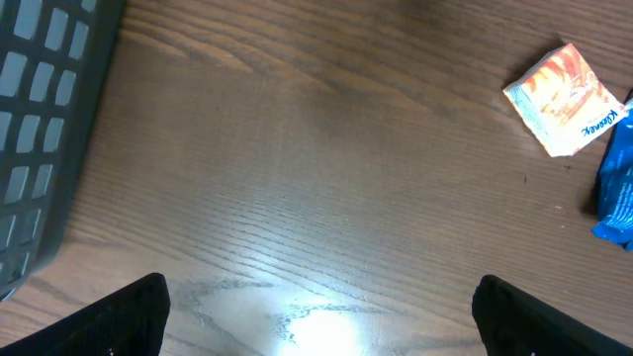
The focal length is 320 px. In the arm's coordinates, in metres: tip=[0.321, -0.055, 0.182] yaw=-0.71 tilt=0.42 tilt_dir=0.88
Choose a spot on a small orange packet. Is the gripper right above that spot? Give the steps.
Small orange packet: pixel (568, 108)
Where the gripper would land: (319, 207)
Error right in the image ~ 0.196 m
Error up in the image ~ 0.085 m
Image right, in the arm's axes = (cos(yaw), sin(yaw)) = (cos(-0.71), sin(-0.71)) = (0.758, -0.652)
Image up, in the arm's axes = (-sin(yaw), cos(yaw)) = (0.652, 0.758)
Move = error right * image right + error up * image up = 0.196 * (0.758, -0.652) + 0.085 * (0.652, 0.758) = (0.204, -0.063) m
Target = tip + move = (0.321, -0.055) + (0.204, -0.063) = (0.525, -0.118) m
Distance to move = sqrt(0.204**2 + (-0.063)**2) = 0.214 m
Lined up (within 0.02 m)? 0.214 >= 0.02, so no
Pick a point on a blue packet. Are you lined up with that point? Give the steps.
Blue packet: pixel (614, 228)
Where the gripper would land: (319, 207)
Error right in the image ~ 0.256 m
Error up in the image ~ -0.014 m
Image right, in the arm's axes = (cos(yaw), sin(yaw)) = (cos(-0.71), sin(-0.71)) = (0.758, -0.652)
Image up, in the arm's axes = (-sin(yaw), cos(yaw)) = (0.652, 0.758)
Move = error right * image right + error up * image up = 0.256 * (0.758, -0.652) + (-0.014) * (0.652, 0.758) = (0.185, -0.178) m
Target = tip + move = (0.321, -0.055) + (0.185, -0.178) = (0.506, -0.233) m
Distance to move = sqrt(0.185**2 + (-0.178)**2) = 0.257 m
Lined up (within 0.02 m)? 0.257 >= 0.02, so no
